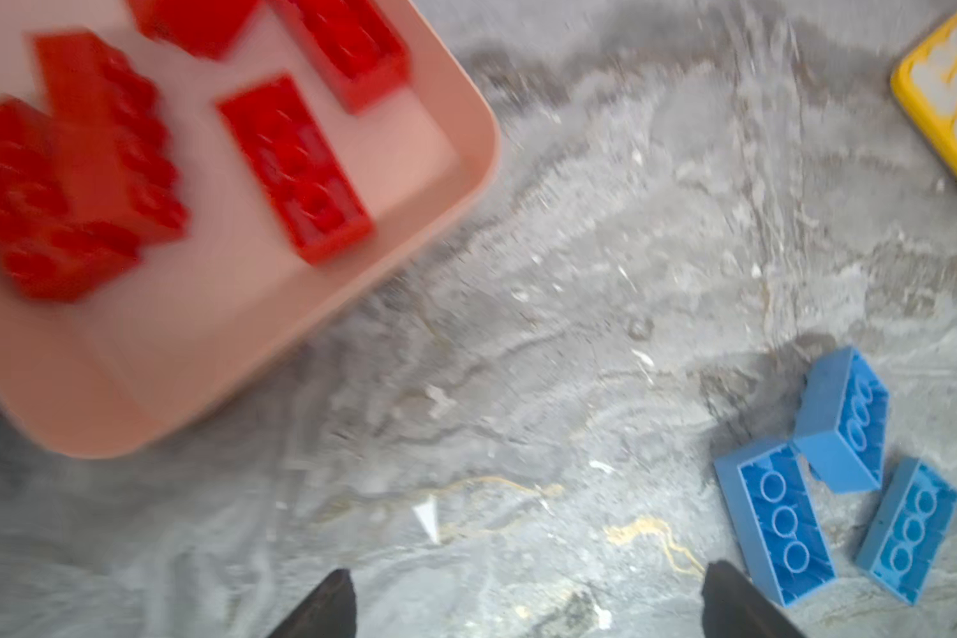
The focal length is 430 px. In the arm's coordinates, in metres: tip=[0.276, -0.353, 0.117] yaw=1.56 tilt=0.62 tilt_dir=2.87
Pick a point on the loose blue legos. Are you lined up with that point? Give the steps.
Loose blue legos: pixel (778, 520)
Spot straight below the gripper: (484, 496)
Gap right in the image ≈ 0.140 m
Gap up in the image ≈ -0.013 m
Image right, in the arm's axes = (cos(yaw), sin(yaw)) = (cos(1.56), sin(1.56)) = (0.011, 1.000)
Image up, in the arm's axes = (-sin(yaw), cos(yaw)) = (-1.000, 0.011)
Move = gap right × image right + gap up × image up = 0.140 × (0.011, 1.000) + (-0.013) × (-1.000, 0.011) = (0.015, 0.140) m
New position = tip + move = (0.276, -0.353) + (0.015, 0.140) = (0.291, -0.213) m
Length of the move = √(0.015² + 0.140²) = 0.141 m
Lined up (within 0.02 m)? 0.141 ≥ 0.02, so no
